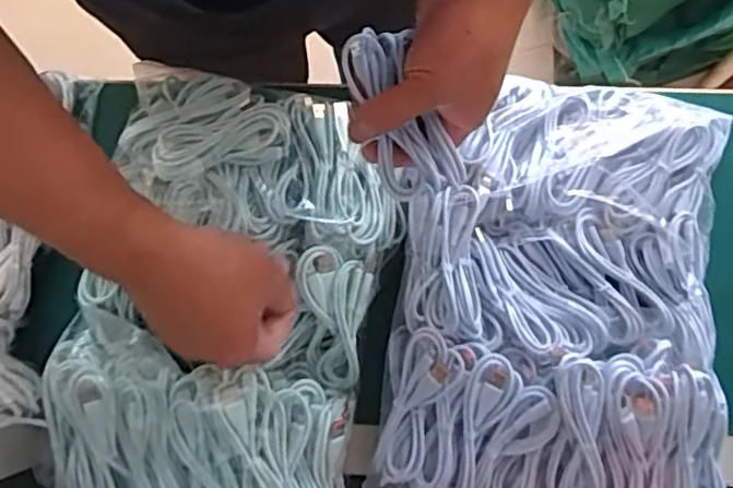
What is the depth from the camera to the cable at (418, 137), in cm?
42.8
